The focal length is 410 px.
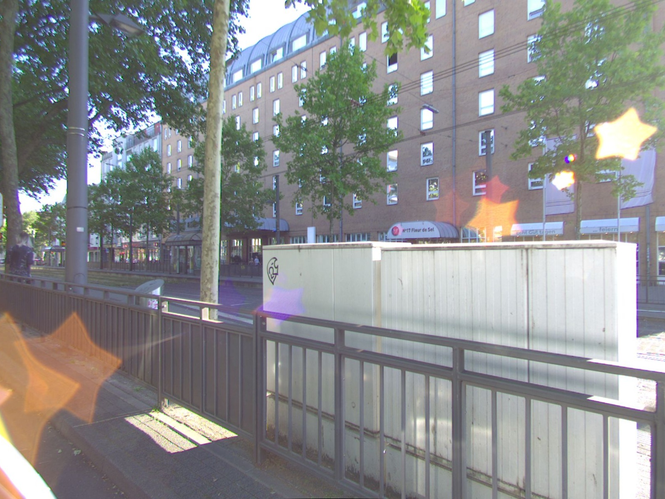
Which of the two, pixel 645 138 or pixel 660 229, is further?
pixel 660 229

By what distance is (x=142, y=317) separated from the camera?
31.8 ft

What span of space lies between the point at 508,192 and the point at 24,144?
95.7 feet

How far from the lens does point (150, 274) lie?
123ft

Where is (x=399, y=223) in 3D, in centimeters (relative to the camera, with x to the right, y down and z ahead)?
(497, -185, 3088)

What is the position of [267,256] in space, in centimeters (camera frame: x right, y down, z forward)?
(-48, 5, 307)

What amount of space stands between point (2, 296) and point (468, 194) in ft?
90.6

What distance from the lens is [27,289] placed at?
724cm

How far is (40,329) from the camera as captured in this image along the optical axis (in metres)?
6.57

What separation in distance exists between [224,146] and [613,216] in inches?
1028

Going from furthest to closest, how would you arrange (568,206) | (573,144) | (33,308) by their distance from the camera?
(568,206), (573,144), (33,308)

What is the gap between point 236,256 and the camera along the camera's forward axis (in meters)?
51.3

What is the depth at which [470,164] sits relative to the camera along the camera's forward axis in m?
30.0

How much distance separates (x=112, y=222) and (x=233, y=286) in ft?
95.4

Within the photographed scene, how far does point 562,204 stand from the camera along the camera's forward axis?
70.9 feet

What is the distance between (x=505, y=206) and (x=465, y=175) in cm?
378

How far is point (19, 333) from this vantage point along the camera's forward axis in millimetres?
7505

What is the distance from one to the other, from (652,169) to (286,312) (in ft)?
59.3

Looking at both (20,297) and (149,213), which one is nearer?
(20,297)

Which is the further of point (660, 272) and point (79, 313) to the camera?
point (660, 272)

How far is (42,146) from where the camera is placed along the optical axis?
64.9ft

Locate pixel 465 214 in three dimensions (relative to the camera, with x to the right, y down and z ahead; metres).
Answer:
(9.74, -2.47, 30.23)

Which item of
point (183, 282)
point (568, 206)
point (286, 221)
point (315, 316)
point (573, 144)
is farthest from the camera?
point (286, 221)
